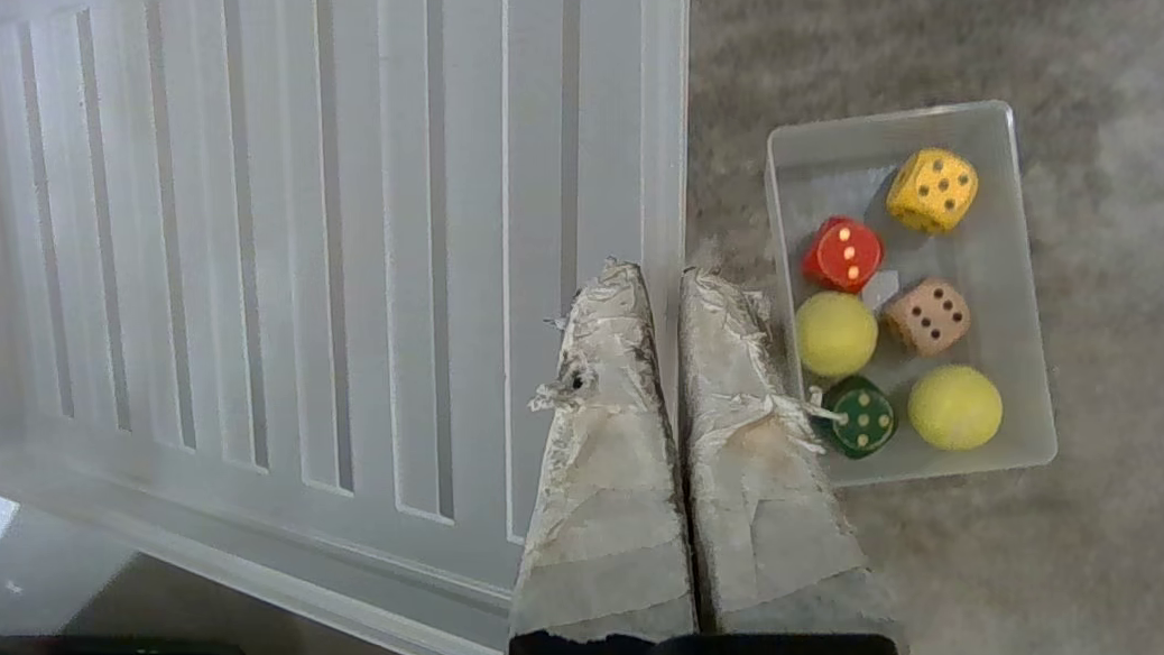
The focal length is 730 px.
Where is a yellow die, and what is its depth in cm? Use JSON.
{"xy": [932, 190], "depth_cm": 55.0}
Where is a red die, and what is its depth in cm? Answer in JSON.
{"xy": [841, 254], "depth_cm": 55.4}
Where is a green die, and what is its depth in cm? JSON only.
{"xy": [860, 416], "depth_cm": 55.0}
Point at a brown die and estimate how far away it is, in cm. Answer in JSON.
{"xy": [926, 317], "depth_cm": 55.2}
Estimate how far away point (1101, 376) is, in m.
0.596
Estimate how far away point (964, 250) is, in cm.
57.5
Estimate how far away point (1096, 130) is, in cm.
59.9
